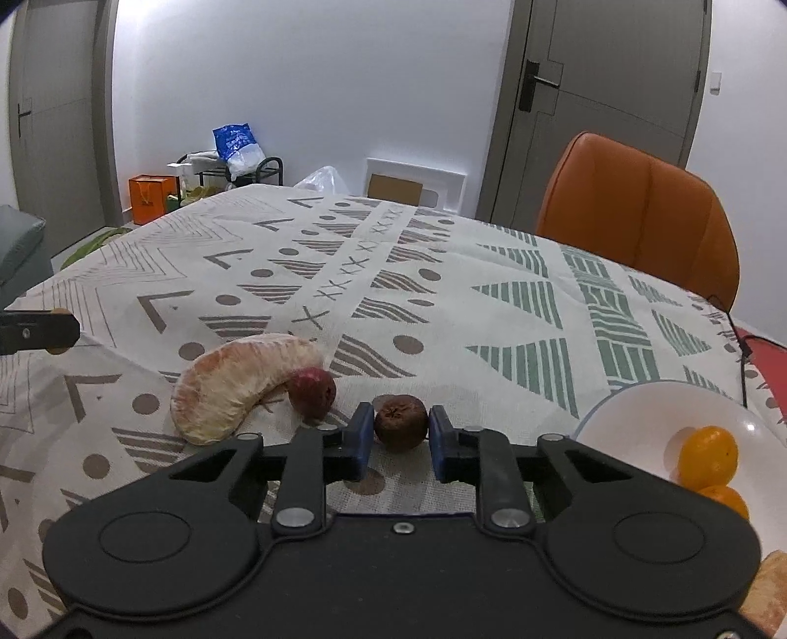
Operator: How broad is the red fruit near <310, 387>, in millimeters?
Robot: 24
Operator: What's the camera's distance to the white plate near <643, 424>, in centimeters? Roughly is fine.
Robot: 16
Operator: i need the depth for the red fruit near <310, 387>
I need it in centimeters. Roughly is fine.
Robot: 17
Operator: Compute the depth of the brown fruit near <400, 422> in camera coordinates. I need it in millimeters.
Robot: 141
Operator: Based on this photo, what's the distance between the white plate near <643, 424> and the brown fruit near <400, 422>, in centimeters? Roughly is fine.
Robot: 13
